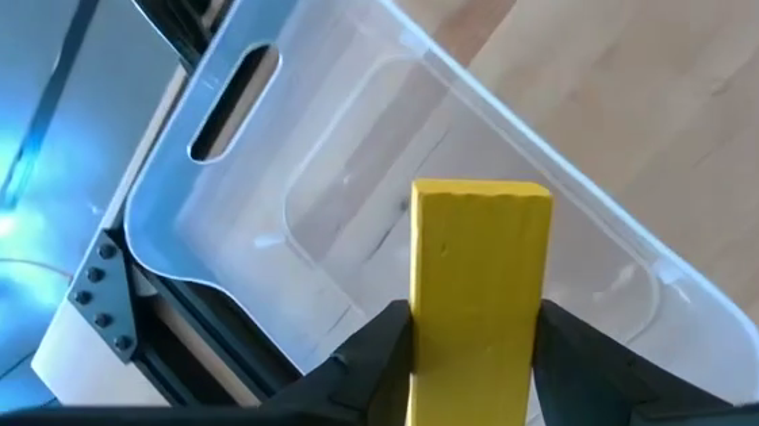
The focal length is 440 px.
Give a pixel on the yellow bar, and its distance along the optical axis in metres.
(474, 325), 0.10 metres
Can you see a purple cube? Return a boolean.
false
